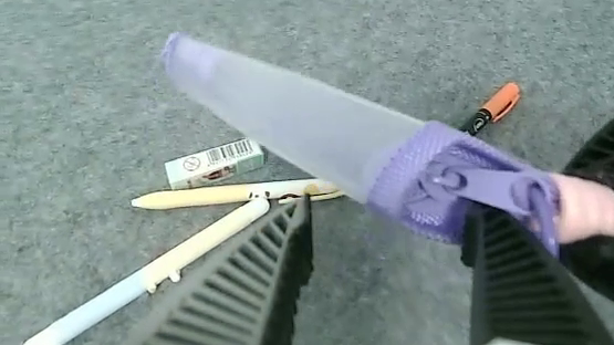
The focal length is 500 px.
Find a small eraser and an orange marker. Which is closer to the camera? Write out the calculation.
Small eraser: pixel (216, 163), depth ≈ 31.1 cm
Orange marker: pixel (492, 107), depth ≈ 37.4 cm
Compare the depths: 31.1 < 37.4
Closer to the camera: small eraser
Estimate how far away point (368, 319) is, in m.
0.280
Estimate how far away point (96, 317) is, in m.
0.258
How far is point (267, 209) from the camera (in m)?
0.310
